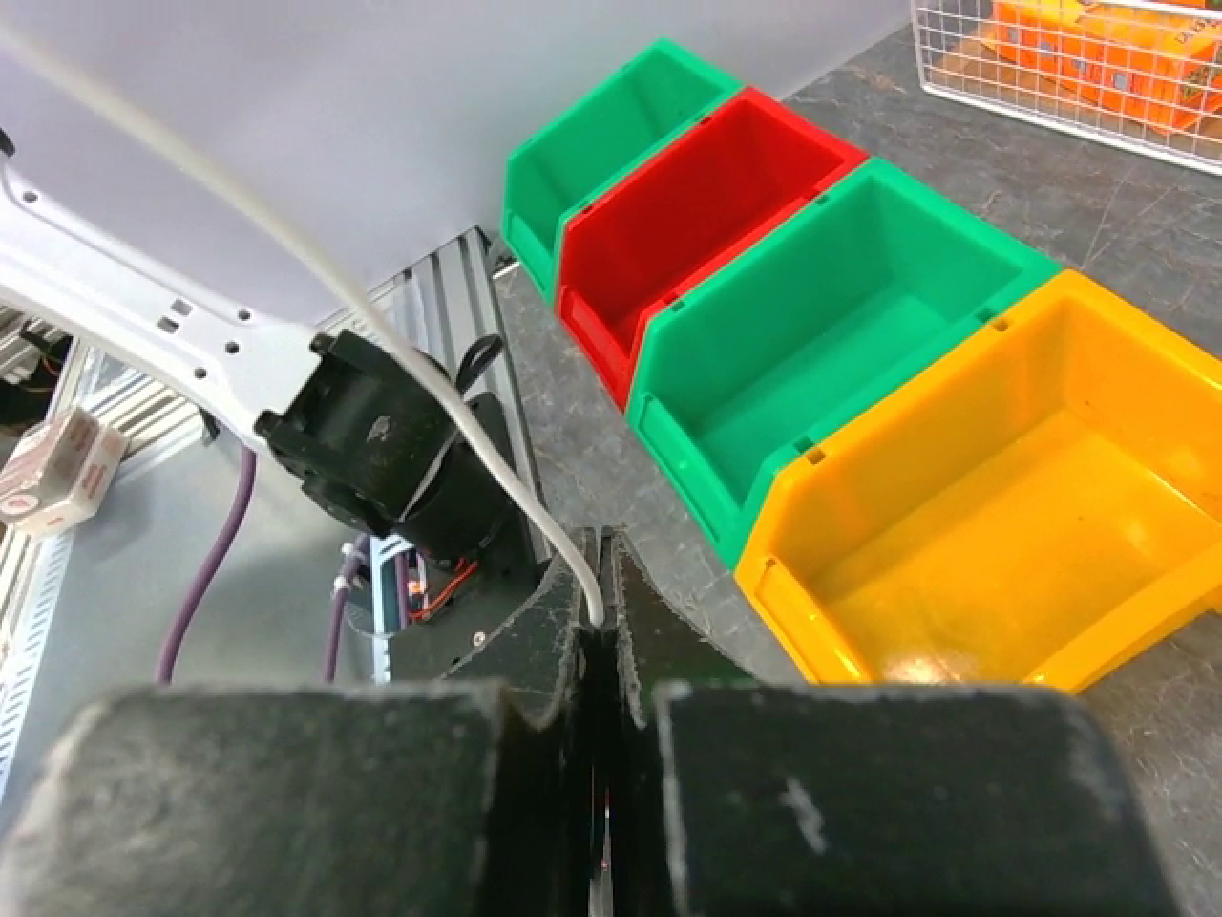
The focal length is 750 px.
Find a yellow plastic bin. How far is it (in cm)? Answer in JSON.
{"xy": [1012, 524], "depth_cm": 32.0}
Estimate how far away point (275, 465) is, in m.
0.609
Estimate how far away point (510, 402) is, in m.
0.518
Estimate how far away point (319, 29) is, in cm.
52.1
